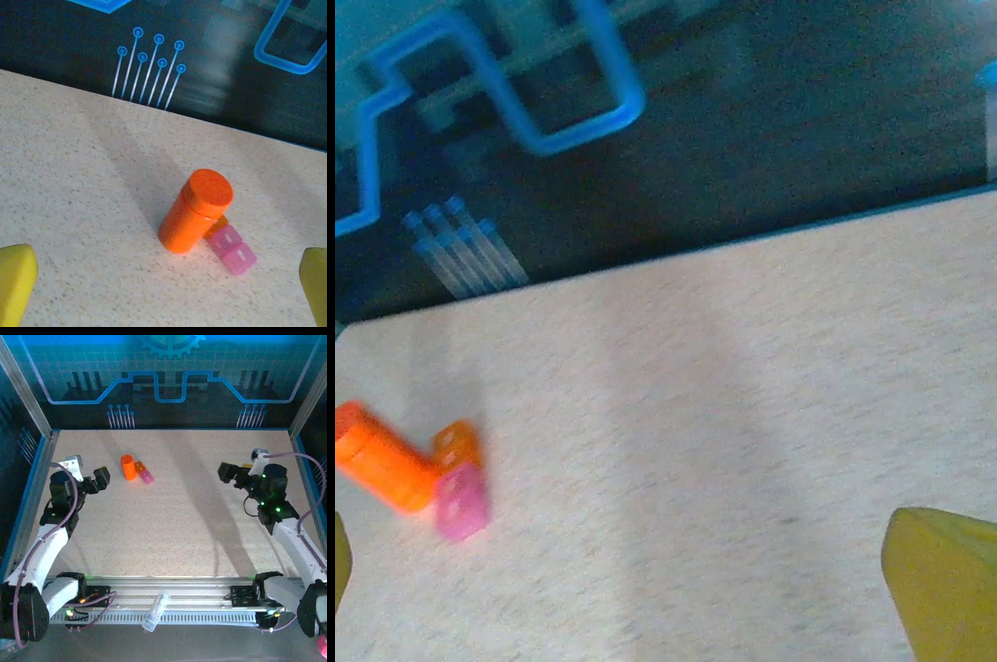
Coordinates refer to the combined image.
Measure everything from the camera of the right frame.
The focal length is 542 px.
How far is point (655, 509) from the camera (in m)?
0.38
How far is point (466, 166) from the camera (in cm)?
58.6
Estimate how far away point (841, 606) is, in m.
0.29
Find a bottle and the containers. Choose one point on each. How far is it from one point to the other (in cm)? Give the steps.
Bottle: pixel (377, 455), depth: about 45.0 cm
Containers: pixel (459, 494), depth: about 44.9 cm
Gap in the image plane: about 7.7 cm
Depth gap = 45.0 - 44.9 = 0.1 cm
Distance = sqrt(gap in the image plane^2 + depth gap^2) = sqrt(7.7^2 + 0.1^2) = 7.7 cm
